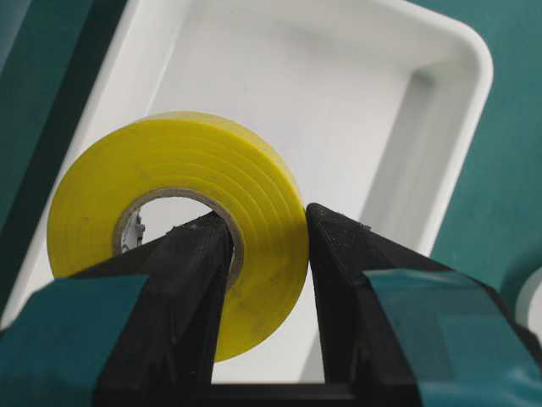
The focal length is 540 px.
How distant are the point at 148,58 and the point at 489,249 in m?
0.259

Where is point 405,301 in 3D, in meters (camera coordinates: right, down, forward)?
(0.024, 0.017, 0.091)

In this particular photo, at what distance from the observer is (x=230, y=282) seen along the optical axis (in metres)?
0.149

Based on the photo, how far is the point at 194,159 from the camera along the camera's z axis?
139mm

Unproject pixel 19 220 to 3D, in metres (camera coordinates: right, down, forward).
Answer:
(-0.162, 0.014, 0.357)

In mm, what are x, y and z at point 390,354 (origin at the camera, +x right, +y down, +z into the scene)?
(18, 22, 76)

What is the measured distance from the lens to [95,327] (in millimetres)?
84

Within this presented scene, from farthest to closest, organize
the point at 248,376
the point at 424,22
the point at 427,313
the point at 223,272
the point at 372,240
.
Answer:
the point at 248,376 → the point at 424,22 → the point at 223,272 → the point at 372,240 → the point at 427,313

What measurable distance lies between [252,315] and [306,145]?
0.739 ft

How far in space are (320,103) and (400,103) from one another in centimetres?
5.4

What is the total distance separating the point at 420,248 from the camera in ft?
1.057

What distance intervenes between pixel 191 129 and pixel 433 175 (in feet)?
0.766

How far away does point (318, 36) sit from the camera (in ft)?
1.196

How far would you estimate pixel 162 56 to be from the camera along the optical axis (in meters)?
0.358

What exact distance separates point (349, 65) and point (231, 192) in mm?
249

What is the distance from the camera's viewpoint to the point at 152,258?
0.110m

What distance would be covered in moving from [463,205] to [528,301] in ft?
0.242

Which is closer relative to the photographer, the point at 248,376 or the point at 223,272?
the point at 223,272

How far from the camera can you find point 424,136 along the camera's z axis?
357 mm

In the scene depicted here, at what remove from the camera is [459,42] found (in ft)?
1.079

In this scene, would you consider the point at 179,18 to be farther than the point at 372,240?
Yes

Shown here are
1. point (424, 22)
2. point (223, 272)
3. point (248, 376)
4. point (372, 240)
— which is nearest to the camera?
point (372, 240)

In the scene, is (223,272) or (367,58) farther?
(367,58)
